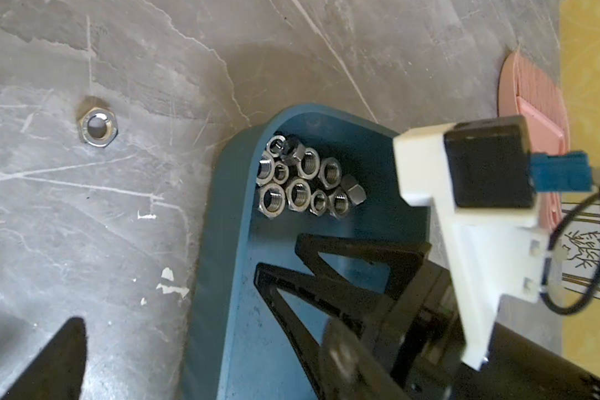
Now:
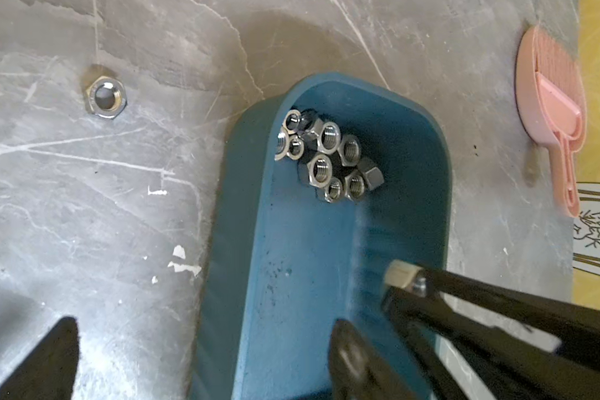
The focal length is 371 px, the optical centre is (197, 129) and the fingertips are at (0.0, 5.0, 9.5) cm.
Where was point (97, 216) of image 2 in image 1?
[88, 239]
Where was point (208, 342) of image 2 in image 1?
[194, 363]
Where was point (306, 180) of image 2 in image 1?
[286, 204]
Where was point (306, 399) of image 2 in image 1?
out of view
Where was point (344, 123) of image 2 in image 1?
[325, 147]
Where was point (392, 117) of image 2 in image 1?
[372, 143]
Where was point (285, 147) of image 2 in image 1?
[270, 172]
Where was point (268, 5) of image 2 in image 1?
[254, 37]
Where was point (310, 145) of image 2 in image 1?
[292, 169]
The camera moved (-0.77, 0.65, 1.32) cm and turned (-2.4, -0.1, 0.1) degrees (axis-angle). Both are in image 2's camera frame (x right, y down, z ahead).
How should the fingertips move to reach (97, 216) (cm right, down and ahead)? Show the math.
In image 1: (88, 239)
Lens distortion: small
Without the rotation = (88, 239) rotated by (2.4, 0.1, -0.1) degrees = (90, 222)
Parallax in x = 90 - 97 = -7 px, too small to triangulate
Estimated depth ≈ 21.2 cm
Right of the camera ≈ -5.7 cm
Down from the camera ≈ 4.6 cm
Offset = (right, down, depth) - fingertips = (-5.7, 4.6, 21.2) - (0.0, 5.0, 9.5) = (-5.7, -0.4, 11.7) cm
Between the fingers? no
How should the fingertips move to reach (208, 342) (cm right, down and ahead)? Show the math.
In image 1: (194, 363)
Lens distortion: small
Without the rotation = (194, 363) rotated by (2.4, 0.1, -0.1) degrees = (195, 342)
Parallax in x = 195 - 208 = -13 px
Pixels from centre = 195 - 197 = -2 px
Depth = (focal length · move right - pixels from centre · move ahead) / parallax = (371 · (-0.77) - (-2) · 1.32) / (-13) = (-285.67 - (-2.64)) / (-13) = -283.03 / (-13) = 21.8 cm
Right of the camera ≈ 0.7 cm
Down from the camera ≈ 11.7 cm
Offset = (right, down, depth) - fingertips = (0.7, 11.7, 21.8) - (0.0, 5.0, 9.5) = (0.7, 6.7, 12.3) cm
Between the fingers? no
